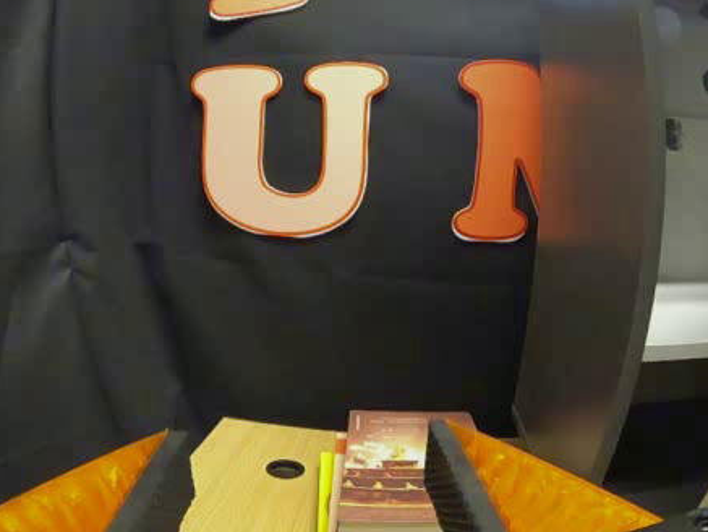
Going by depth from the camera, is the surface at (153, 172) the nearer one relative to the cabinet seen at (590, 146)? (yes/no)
no
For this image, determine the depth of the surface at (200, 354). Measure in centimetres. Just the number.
87.5
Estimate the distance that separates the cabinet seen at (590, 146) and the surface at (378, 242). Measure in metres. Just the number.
0.400
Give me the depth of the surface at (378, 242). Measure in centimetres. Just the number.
78.8
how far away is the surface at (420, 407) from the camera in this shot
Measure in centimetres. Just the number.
84.3
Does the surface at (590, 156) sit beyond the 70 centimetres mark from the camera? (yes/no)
no
